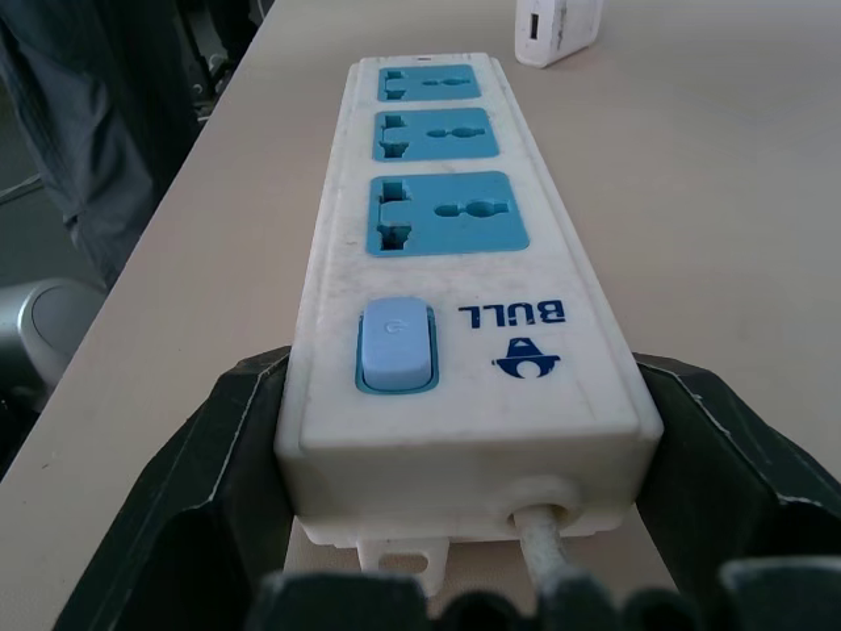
### In the image, which direction should the blue switch be nudged to increase its distance from the white charger, right or left?
left

### As a diptych made by cutting this image in two, which panel shows the white charger, left or right?
right

### If this photo were converted to a disparity image with closer points shown lighter, which would be darker, the white charger or the blue switch?
the white charger

### From one position equally far from both, which of the power strip or the blue switch would still fit entirely in the frame at a tighter zoom?
the blue switch

### The left gripper takes the blue switch and the right gripper takes the power strip, both held across their width. Which gripper is closed further, right arm or left arm?
left arm

### Would a depth camera at this viewpoint give the white charger a lesser depth reading than the blue switch?
no

